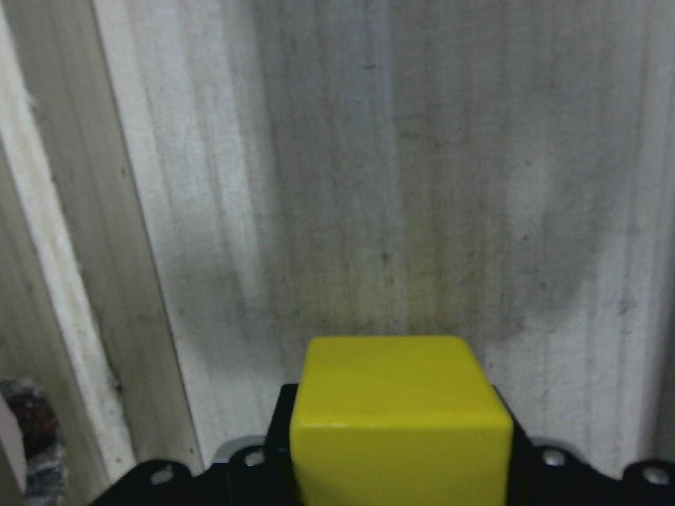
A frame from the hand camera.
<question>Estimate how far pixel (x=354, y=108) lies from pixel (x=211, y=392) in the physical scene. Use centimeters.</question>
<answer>Approximately 10.1 centimeters.</answer>
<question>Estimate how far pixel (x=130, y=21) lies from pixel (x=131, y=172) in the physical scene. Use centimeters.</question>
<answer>Approximately 3.9 centimeters.</answer>
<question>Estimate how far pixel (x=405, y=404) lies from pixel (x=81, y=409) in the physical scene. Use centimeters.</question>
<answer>Approximately 9.8 centimeters.</answer>
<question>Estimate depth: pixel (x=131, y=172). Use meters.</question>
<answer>Approximately 0.138 meters.</answer>
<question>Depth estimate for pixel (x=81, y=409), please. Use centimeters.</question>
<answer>Approximately 14.5 centimeters.</answer>
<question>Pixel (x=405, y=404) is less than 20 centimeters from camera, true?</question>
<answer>Yes.</answer>
